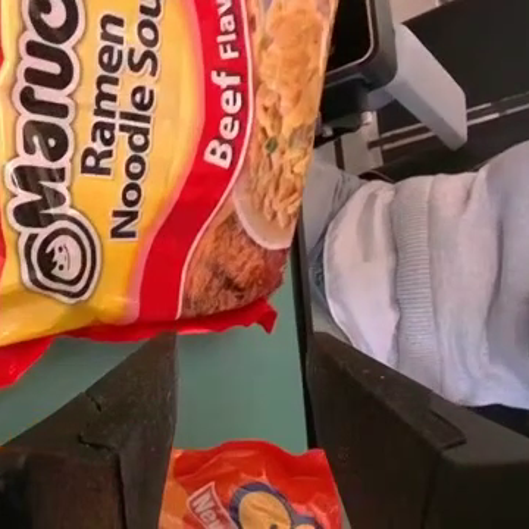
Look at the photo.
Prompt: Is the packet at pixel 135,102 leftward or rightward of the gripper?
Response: left

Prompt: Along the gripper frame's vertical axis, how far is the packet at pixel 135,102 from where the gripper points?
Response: 0.054 metres up

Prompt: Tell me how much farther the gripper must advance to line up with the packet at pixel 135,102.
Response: 0.026 metres

